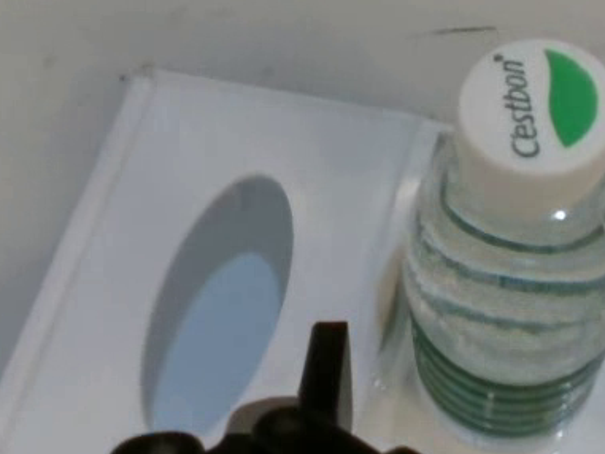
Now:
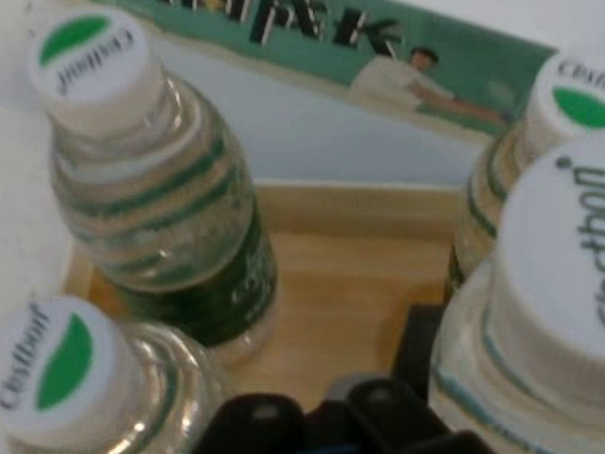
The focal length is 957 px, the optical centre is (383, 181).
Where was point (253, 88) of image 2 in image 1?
out of view
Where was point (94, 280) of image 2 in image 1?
out of view
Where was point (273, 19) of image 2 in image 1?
out of view
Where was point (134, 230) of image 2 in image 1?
out of view
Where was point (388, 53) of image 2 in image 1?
out of view
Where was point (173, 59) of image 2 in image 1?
out of view
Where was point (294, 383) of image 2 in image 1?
out of view
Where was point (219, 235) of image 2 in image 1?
out of view
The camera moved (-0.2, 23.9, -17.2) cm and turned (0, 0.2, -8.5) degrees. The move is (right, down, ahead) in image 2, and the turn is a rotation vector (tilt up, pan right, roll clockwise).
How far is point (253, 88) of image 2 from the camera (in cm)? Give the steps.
Same point in image 1: out of view, so can't triangulate
Estimated depth ≈ 47.1 cm
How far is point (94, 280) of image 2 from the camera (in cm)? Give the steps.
Same point in image 1: out of view, so can't triangulate
Estimated depth ≈ 41.9 cm
